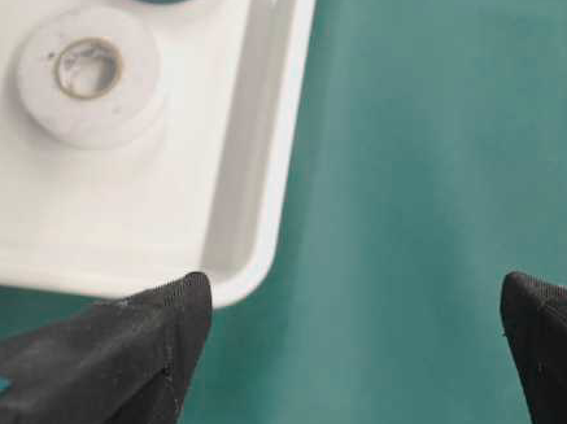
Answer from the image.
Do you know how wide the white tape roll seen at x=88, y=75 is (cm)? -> 7.6 cm
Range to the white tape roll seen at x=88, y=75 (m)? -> 0.453 m
